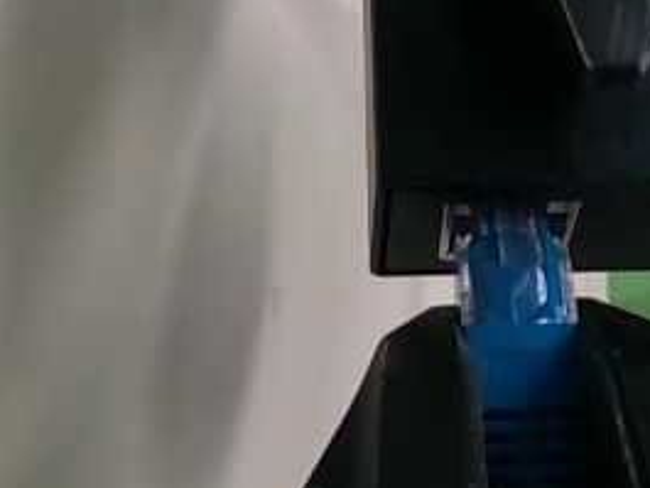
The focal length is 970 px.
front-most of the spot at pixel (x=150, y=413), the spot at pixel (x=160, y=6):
spot at pixel (x=150, y=413)
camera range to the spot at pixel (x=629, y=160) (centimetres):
10
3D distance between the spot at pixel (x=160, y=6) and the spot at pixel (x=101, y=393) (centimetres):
10
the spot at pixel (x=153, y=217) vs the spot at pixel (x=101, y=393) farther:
spot at pixel (x=153, y=217)
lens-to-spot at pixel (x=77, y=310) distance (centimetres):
18
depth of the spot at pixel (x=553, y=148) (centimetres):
10
